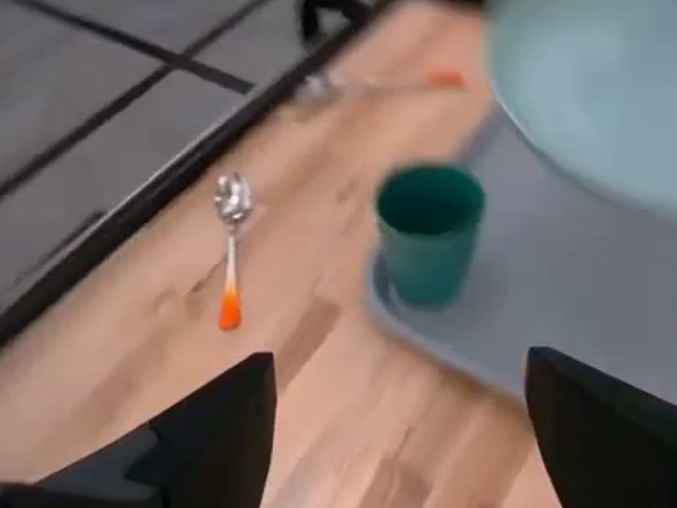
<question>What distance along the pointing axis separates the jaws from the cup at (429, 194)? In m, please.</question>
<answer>Approximately 0.321 m.</answer>
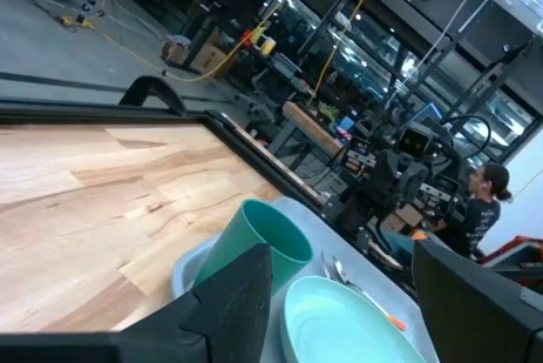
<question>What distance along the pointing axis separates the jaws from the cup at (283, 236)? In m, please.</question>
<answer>Approximately 0.235 m.</answer>
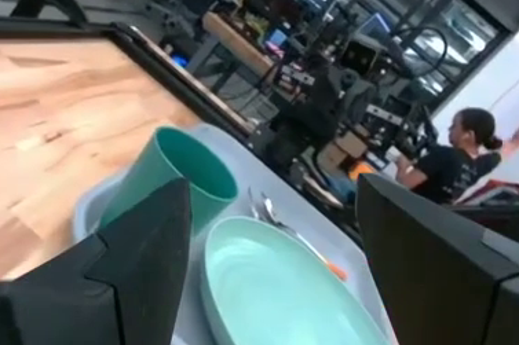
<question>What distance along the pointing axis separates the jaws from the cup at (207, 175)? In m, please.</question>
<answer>Approximately 0.231 m.</answer>
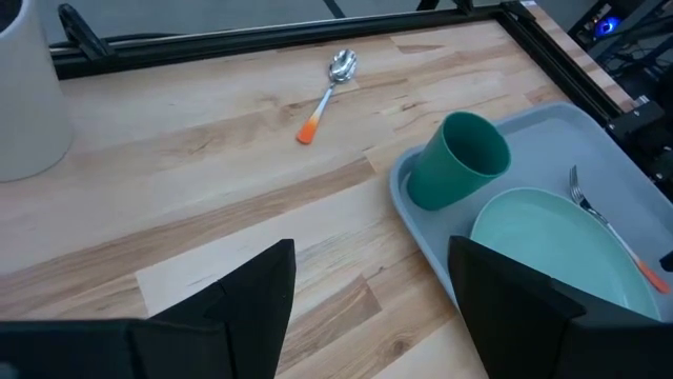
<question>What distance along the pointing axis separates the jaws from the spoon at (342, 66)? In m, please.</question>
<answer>Approximately 0.400 m.</answer>
